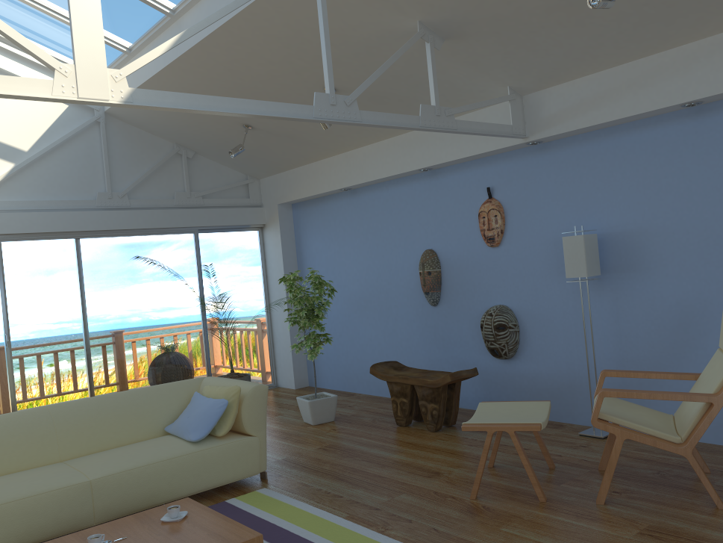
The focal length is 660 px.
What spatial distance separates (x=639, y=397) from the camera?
341cm

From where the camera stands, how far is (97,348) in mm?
6821

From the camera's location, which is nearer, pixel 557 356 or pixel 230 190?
pixel 557 356

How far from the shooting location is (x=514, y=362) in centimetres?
554

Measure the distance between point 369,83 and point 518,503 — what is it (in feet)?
8.52

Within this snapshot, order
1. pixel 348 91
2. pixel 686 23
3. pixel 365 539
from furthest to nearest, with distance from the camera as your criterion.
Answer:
pixel 348 91 > pixel 686 23 > pixel 365 539

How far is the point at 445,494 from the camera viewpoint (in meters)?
3.89

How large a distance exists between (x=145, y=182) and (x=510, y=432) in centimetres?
516

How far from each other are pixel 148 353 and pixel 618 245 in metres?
4.92

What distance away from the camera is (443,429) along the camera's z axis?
5.35 meters

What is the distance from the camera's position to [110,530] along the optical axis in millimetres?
3238

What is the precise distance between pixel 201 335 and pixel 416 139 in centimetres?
341

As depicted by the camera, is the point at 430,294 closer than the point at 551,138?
No

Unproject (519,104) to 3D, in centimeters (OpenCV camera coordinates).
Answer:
(120, -127, 500)

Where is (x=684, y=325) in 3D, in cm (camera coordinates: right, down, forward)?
(216, 36, 441)

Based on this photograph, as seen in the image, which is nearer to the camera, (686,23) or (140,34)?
(686,23)

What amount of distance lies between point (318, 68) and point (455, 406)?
2.92m

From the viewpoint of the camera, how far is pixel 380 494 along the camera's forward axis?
398 centimetres

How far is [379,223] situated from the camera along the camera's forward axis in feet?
22.1

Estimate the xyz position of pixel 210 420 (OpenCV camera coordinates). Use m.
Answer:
(-0.98, 0.96, 4.28)

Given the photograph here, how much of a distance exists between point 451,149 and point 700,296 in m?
2.31

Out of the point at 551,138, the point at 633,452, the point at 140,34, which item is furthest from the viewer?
the point at 140,34

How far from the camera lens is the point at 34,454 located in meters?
4.13
